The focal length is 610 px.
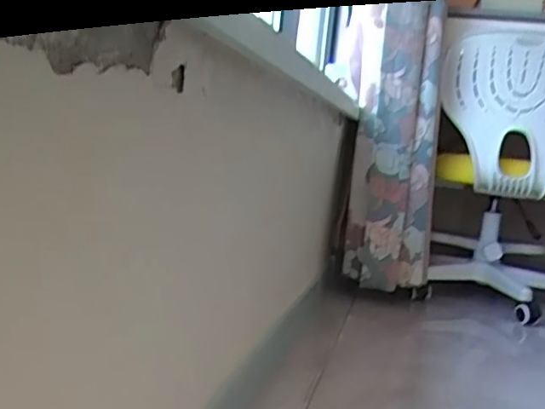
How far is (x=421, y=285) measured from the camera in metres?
1.651

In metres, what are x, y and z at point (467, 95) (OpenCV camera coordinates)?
(0.522, -0.292, 1.625)

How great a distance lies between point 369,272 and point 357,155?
1.073 ft

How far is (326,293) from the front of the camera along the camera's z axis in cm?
152.3

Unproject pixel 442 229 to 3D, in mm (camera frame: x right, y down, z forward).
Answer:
(505, 75, 1809)

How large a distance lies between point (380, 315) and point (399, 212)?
0.278 meters

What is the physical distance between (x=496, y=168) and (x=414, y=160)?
0.208 metres

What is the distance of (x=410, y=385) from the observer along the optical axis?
1094 mm

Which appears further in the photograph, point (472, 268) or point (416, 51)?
point (472, 268)

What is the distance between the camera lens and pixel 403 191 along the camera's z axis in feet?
5.309

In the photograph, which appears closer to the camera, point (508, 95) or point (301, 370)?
point (301, 370)

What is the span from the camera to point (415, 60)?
161.0cm

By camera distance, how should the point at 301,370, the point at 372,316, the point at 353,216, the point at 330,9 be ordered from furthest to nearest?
1. the point at 330,9
2. the point at 353,216
3. the point at 372,316
4. the point at 301,370

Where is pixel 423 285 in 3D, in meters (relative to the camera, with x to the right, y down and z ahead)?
(0.411, 0.219, 1.657)

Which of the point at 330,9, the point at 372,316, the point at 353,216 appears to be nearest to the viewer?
the point at 372,316

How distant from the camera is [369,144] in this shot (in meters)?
1.678

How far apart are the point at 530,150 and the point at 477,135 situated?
13.7 cm

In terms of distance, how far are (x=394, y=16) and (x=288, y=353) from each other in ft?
2.978

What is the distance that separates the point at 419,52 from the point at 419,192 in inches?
14.52

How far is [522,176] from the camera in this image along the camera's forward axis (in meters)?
1.541

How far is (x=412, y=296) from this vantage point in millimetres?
1674

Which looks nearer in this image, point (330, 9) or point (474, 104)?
point (474, 104)

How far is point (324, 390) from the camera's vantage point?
3.300 ft
